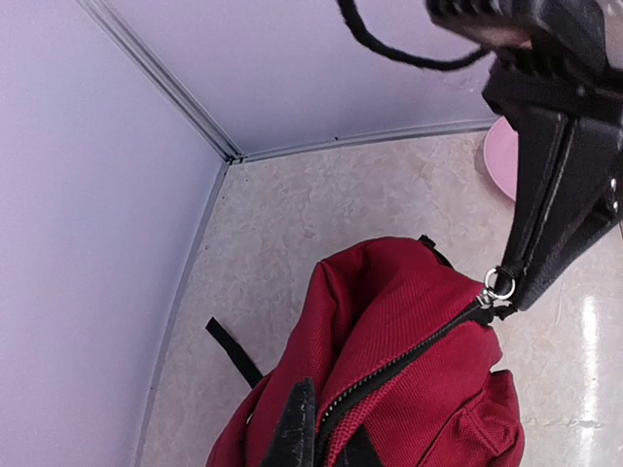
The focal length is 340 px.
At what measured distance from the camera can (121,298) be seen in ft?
1.714

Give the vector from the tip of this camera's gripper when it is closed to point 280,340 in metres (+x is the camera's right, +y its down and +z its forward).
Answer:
(-0.047, 0.100, 0.380)

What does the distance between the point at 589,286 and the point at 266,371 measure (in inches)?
17.53

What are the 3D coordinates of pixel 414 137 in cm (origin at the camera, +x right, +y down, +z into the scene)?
(18.0, -17.1, 57.6)

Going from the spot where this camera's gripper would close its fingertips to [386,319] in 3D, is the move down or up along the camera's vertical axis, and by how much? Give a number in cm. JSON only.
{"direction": "up", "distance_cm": 2.3}

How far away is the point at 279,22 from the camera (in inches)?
18.55

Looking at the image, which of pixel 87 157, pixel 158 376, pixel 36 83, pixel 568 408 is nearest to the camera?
pixel 568 408

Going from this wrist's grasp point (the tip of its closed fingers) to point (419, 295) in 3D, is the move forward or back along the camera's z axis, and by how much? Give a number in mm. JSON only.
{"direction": "forward", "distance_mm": 23}

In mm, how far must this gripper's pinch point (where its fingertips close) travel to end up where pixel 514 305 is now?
88

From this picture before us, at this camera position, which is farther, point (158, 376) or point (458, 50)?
point (158, 376)

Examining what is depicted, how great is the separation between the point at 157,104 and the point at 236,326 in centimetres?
44.6

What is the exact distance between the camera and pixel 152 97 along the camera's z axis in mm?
584

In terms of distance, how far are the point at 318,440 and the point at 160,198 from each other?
0.624 metres

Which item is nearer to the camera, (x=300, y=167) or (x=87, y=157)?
(x=87, y=157)

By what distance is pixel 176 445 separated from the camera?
17.82 inches

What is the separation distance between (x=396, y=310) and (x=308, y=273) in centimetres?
40.1

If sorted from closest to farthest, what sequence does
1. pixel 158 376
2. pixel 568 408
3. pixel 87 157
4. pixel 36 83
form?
pixel 568 408, pixel 36 83, pixel 87 157, pixel 158 376

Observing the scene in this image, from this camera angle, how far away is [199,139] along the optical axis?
70.3cm

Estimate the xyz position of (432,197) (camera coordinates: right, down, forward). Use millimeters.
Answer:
(175, -53, 480)

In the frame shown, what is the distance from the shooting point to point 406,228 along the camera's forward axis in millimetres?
476

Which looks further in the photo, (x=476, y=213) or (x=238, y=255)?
(x=238, y=255)

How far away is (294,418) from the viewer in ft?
0.247

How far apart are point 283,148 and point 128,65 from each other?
369 mm

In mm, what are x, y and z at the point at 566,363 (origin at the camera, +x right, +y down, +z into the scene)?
(288, 147, 297)

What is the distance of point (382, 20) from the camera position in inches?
17.29

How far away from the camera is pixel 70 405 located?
0.402m

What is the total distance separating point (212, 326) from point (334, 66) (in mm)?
478
